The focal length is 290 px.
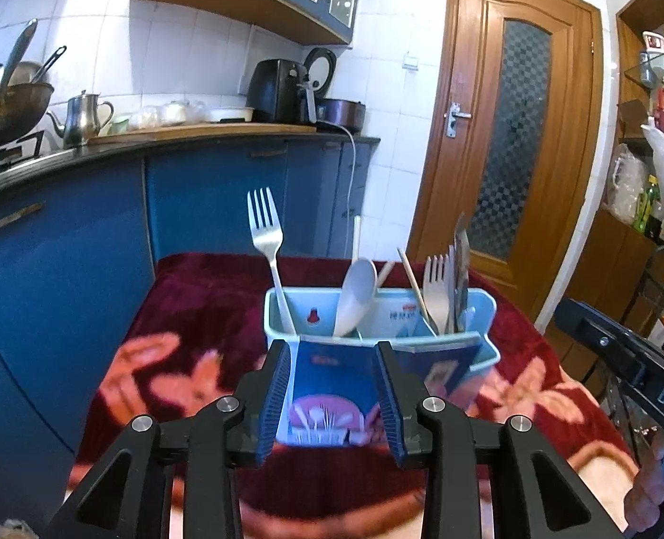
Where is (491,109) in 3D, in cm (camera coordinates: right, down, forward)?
(75.6, -76.4, 108.9)

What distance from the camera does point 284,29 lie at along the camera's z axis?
1.04m

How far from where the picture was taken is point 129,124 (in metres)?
0.62

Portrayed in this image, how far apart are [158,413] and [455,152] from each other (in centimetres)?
146.8

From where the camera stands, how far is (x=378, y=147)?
4.713 feet

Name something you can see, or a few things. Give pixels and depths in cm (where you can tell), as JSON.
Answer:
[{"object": "white plastic spoon", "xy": [357, 292], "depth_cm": 20.5}, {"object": "metal spoon", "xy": [462, 252], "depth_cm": 23.2}, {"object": "light blue utensil caddy", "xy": [479, 328]}, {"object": "wooden door", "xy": [512, 157], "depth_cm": 114.6}, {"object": "dark red floral cloth", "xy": [198, 309], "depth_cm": 34.1}, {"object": "kettle", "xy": [82, 119]}]

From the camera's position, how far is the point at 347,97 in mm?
1386

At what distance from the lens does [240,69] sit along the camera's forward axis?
1053mm

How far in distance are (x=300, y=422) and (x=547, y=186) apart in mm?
1512

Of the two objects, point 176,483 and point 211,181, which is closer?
point 176,483

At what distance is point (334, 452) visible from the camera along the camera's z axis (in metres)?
0.20

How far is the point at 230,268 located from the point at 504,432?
430mm

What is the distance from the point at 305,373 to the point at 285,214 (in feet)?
2.63

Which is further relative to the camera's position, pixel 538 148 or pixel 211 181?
pixel 538 148

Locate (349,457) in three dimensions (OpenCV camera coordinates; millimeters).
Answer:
(14, 151, 201)

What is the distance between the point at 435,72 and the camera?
3.750 feet

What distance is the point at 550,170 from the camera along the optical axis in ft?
3.52

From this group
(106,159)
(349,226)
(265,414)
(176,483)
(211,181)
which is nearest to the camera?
(265,414)
